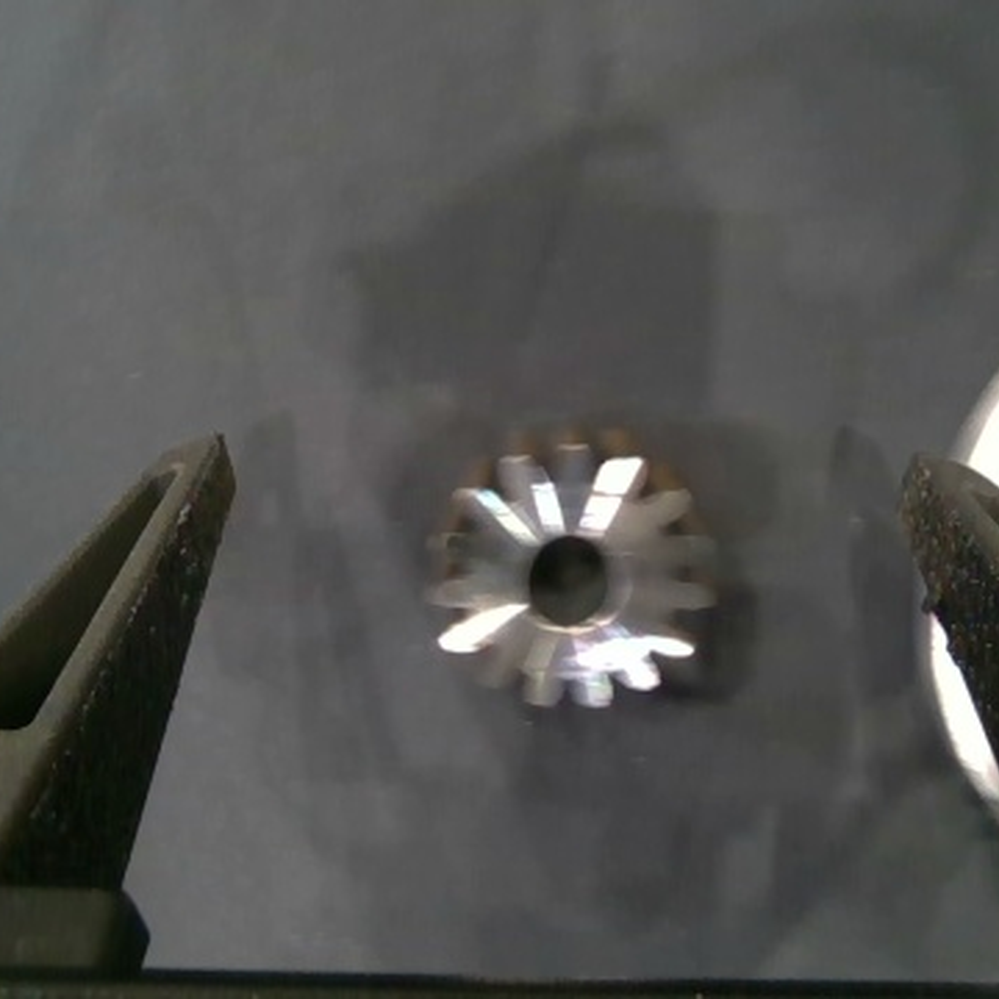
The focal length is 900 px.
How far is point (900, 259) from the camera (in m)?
0.15
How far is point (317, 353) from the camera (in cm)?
15.3
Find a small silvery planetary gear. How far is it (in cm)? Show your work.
Pixel: (550, 523)
Endpoints: (446, 569), (701, 581)
Span in pixels = sqrt((701 - 446)^2 + (581 - 569)^2) = 255 px
Actual span: about 4.2 cm
Depth = focal length * actual span / span in pixels = 900 * 4.2 / 255 = 14.8 cm
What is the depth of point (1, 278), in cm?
15.2
